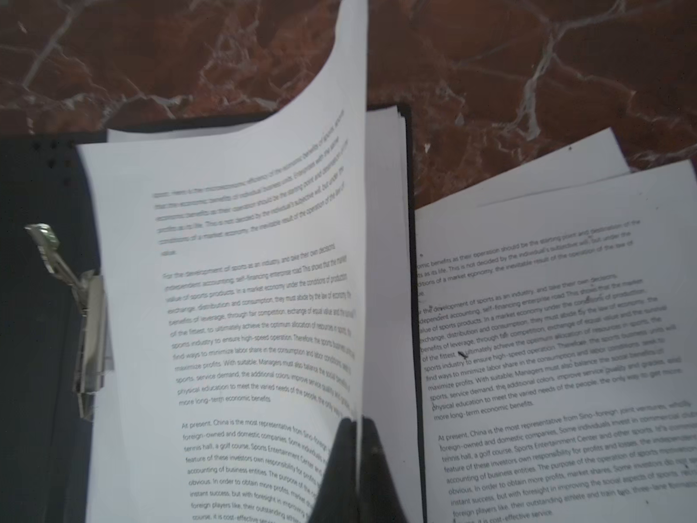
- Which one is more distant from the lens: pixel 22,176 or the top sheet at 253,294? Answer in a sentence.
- Out of pixel 22,176 and the top sheet at 253,294, the one further from the camera is pixel 22,176.
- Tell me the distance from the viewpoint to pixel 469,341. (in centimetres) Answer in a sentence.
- Pixel 469,341 is at a depth of 18.3 centimetres.
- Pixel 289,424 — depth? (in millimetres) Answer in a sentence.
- Looking through the camera, pixel 289,424 is about 172 millimetres away.
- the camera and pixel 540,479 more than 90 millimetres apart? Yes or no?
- Yes
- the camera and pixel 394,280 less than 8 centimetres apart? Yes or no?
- No
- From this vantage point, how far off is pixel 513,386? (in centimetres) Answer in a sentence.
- The z-distance from the camera to pixel 513,386 is 17.7 centimetres.
